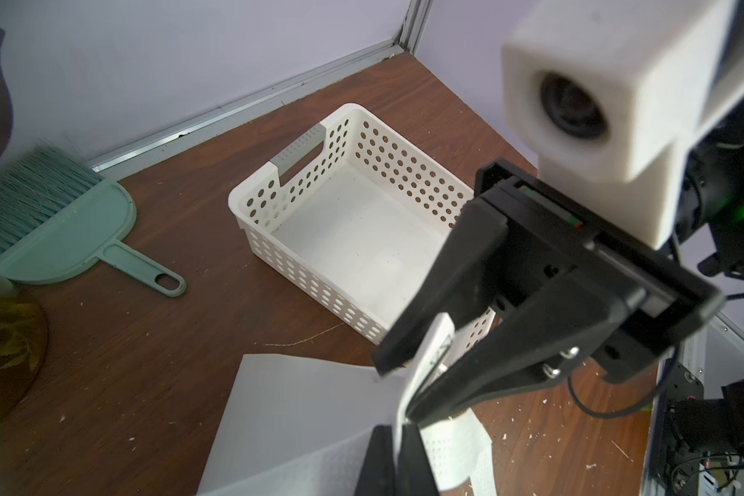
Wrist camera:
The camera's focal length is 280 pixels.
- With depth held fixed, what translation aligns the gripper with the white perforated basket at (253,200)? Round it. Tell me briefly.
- 6in to the left and 1in up in the gripper frame.
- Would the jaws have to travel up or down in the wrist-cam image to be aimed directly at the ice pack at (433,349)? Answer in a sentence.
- Head up to aim at the ice pack at (433,349).
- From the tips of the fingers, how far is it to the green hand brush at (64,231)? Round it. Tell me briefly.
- Around 15in to the green hand brush at (64,231).
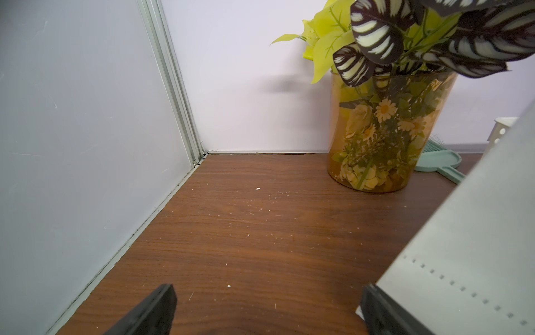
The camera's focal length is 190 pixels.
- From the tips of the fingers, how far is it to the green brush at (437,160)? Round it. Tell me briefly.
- Around 17in to the green brush at (437,160).
